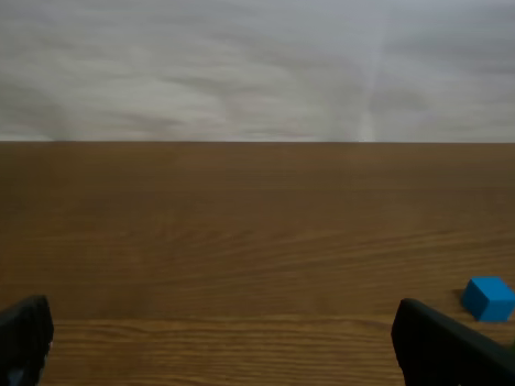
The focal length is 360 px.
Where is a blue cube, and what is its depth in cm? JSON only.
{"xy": [491, 299], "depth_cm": 29.3}
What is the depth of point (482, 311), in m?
0.30
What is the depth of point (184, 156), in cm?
58.3
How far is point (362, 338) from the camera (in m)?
0.29
